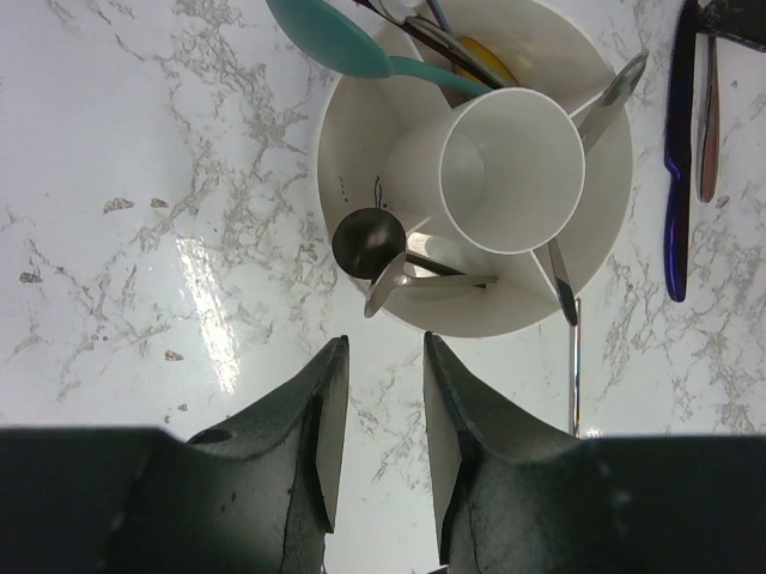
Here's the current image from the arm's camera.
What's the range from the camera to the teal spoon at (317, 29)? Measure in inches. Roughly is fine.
The distance from the camera to the teal spoon at (317, 29) is 5 in.
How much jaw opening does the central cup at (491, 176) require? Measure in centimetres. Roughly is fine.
Width-wise, the central cup at (491, 176) comes in at 8 cm.
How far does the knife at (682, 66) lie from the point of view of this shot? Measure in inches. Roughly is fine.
The depth of the knife at (682, 66) is 12 in.
